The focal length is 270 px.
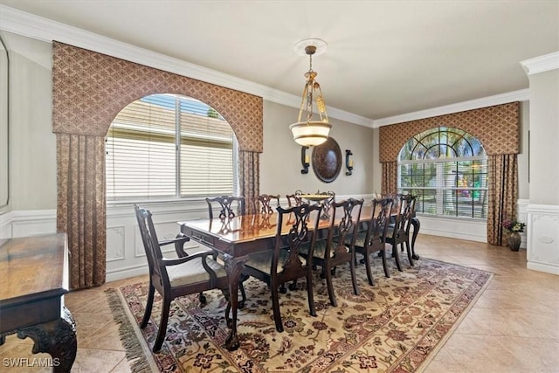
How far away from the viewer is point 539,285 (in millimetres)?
3016

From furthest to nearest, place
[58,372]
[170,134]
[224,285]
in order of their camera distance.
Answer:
[170,134] > [224,285] > [58,372]

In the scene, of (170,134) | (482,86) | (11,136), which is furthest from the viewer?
(482,86)

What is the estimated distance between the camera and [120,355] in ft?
6.02

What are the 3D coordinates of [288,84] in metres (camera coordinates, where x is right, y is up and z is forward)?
(0.15, 1.64, 4.30)

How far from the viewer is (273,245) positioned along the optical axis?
2.21m

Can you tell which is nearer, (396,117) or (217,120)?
(217,120)

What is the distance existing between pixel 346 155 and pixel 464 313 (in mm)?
4084

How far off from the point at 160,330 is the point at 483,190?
5903mm

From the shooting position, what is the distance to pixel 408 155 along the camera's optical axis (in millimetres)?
6242

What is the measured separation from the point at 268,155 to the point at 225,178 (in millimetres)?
865

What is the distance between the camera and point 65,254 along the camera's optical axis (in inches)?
60.0

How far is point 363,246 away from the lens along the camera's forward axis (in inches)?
120

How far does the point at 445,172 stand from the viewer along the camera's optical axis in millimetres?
5664

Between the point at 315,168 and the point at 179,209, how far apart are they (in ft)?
9.17

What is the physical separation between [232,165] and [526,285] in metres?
3.99

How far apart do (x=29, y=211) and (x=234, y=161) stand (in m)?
2.46

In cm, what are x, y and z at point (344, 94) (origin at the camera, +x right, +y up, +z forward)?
(117, 165, 481)

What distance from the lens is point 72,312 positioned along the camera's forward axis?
2.42m

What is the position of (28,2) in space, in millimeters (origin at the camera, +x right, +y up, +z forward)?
(-2226, 1633, 2371)

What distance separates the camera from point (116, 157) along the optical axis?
3.21m

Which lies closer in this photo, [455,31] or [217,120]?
[455,31]

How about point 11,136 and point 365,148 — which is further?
point 365,148
